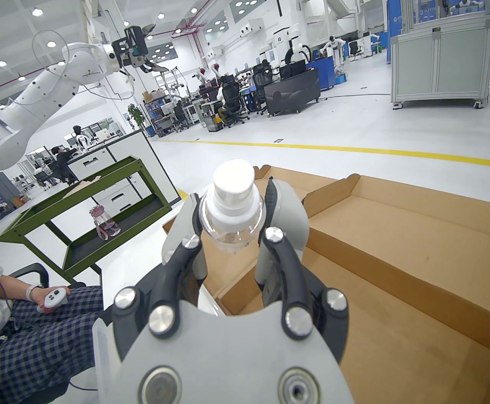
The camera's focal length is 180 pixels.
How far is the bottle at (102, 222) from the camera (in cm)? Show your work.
Real size ≈ 10.6 cm
Endpoints: (96, 228), (110, 216)
Apparent size = √((110 − 96)² + (228 − 216)²) = 18 px
Depth = focal length × real size / apparent size = 180 × 10.6 / 18 = 106.0 cm
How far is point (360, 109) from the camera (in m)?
2.57
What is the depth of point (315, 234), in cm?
34.7
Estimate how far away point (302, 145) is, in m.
2.21
